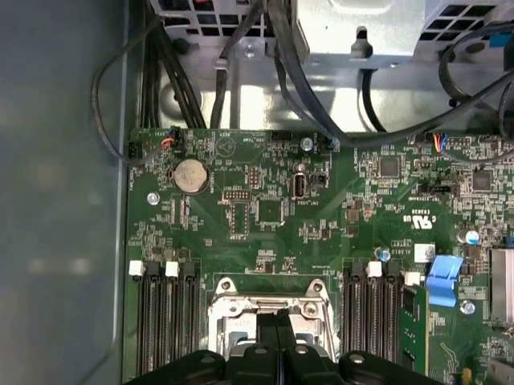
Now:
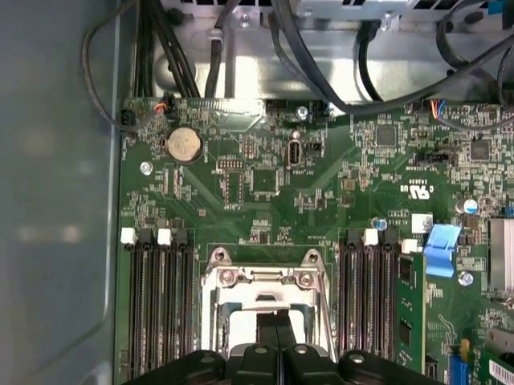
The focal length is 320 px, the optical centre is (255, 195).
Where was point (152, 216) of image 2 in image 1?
[159, 246]
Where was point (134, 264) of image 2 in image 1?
[142, 295]
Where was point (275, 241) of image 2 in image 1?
[281, 270]
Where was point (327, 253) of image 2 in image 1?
[331, 283]
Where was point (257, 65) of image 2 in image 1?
[262, 94]
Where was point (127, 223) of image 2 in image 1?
[134, 253]
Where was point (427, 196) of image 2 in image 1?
[430, 226]
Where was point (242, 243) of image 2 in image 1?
[248, 273]
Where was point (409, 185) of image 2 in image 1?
[412, 215]
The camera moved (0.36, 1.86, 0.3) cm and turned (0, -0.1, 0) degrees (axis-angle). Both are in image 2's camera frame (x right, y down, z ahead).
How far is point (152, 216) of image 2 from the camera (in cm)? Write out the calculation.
Match in image 1: (159, 246)
Lens distortion: small
Corrected for the turn = (159, 246) rotated by (0, 0.1, 0) degrees = (160, 246)
Disparity in y = 246 - 216 = 30 px
Pixels from centre = 246 - 195 = 51 px
Depth = (focal length * move down - pixels from centre * move ahead) / disparity = (320 * 1.86 - 51 * 0.3) / 30 = (595.2 - 15.3) / 30 = 579.9 / 30 = 19.3 cm
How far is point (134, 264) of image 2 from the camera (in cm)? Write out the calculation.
Match in image 1: (142, 295)
Lens distortion: small
Corrected for the turn = (142, 295) rotated by (0, 0.1, 0) degrees = (143, 295)
Disparity in y = 295 - 264 = 31 px
Pixels from centre = 295 - 195 = 100 px
Depth = (focal length * move down - pixels from centre * move ahead) / disparity = (320 * 1.86 - 100 * 0.3) / 31 = (595.2 - 30) / 31 = 565.2 / 31 = 18.2 cm
